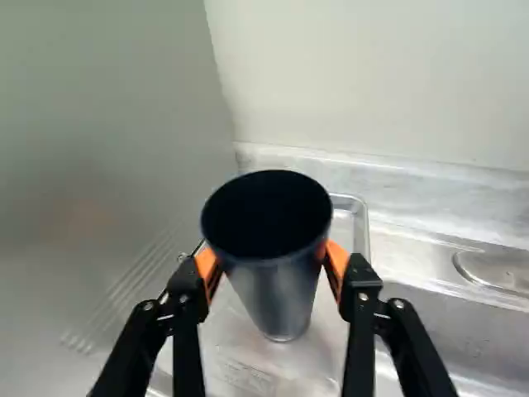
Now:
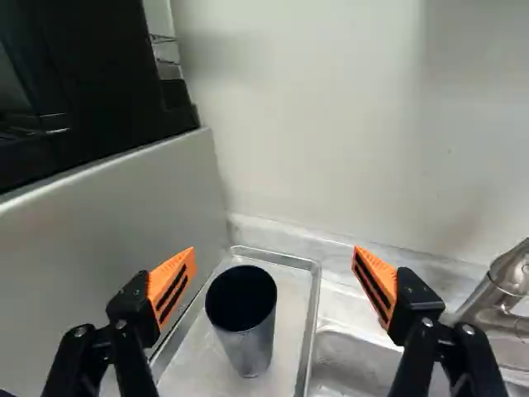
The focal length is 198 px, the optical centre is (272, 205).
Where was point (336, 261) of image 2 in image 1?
[386, 195]
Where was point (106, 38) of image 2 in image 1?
out of view
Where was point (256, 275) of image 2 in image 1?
[288, 188]
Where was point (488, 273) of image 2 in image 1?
out of view
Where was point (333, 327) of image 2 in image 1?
[391, 276]
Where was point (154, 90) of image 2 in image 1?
out of view
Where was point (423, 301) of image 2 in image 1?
on the gripper
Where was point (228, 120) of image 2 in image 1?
out of view
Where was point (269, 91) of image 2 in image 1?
out of view
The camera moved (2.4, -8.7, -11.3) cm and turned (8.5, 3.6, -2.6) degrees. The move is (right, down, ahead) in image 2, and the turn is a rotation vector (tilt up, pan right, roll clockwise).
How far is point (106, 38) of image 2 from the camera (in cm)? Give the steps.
In image 1: out of view, so can't triangulate
Estimated depth ≈ 18.7 cm
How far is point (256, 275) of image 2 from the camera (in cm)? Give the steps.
In image 1: (288, 188)
Lens distortion: small
Corrected for the turn = (288, 188) rotated by (-8.5, -3.6, 2.6) degrees = (276, 218)
Parallax in y = 218 − 275 = -57 px
Pixels from centre = 218 − 205 = 13 px
Depth = (focal length × move down − pixels from centre × move ahead) ÷ parallax = (198 × (-8.7) − 13 × (-11.3)) ÷ (-57) = (-1722.6 − (-146.9)) ÷ (-57) = -1575.7 ÷ (-57) = 27.6 cm
